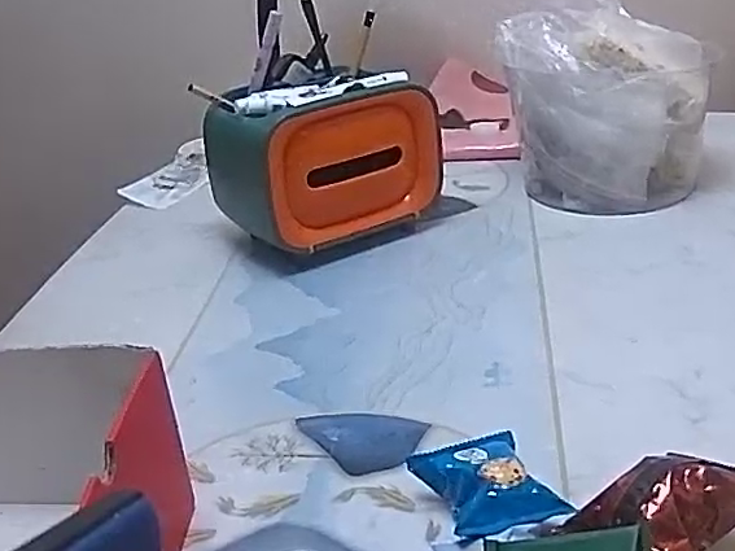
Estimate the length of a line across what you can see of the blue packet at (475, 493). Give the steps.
Physical span: about 5.1 cm
Endpoints: (449, 513), (521, 460)
Span in pixels = sqrt((521 - 449)^2 + (513 - 460)^2) = 89 px
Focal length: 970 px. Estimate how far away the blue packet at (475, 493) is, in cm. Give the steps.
Distance = focal length * physical span / span in pixels = 970 * 5.1 / 89 = 55.6 cm
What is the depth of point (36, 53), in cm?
130.3
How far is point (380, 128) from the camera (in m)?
0.870
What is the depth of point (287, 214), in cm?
83.4
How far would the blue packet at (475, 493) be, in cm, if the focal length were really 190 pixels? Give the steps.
Distance = focal length * physical span / span in pixels = 190 * 5.1 / 89 = 10.9 cm
